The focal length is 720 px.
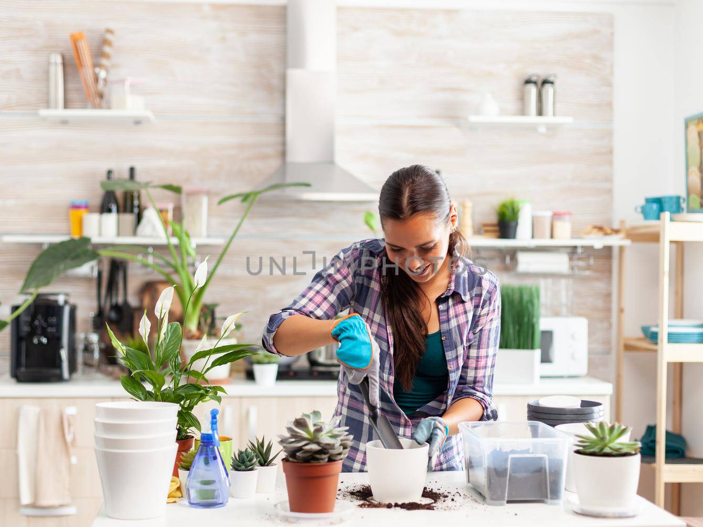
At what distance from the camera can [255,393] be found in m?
2.96

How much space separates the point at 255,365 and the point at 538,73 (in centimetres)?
196

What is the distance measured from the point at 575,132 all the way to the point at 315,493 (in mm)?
2749

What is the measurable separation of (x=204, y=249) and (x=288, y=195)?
1.79ft

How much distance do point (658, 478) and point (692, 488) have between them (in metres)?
0.46

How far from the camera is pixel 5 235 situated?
10.8 feet

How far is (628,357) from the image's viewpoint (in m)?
3.51

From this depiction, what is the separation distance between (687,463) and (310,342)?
2136 mm

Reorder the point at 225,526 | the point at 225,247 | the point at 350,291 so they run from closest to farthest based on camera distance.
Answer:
the point at 225,526 < the point at 350,291 < the point at 225,247

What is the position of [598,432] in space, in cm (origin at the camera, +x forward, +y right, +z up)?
(131, 45, -31)

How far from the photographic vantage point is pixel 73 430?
9.52ft

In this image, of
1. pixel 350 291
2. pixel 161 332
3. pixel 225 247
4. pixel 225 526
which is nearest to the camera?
pixel 225 526

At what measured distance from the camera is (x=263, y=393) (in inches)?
117

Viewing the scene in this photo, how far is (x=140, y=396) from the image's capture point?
142 centimetres

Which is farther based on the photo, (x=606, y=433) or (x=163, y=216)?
(x=163, y=216)

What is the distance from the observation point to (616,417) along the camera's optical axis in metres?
3.46

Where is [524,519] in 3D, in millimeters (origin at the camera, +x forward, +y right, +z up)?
(1268, 306, -454)

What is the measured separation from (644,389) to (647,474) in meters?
0.40

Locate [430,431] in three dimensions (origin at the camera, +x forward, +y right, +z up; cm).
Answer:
(150, 17, -35)

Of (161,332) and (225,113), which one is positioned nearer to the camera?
(161,332)

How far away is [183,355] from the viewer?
3061 mm

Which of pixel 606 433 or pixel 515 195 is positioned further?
pixel 515 195

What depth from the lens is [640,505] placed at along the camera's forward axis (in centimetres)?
134
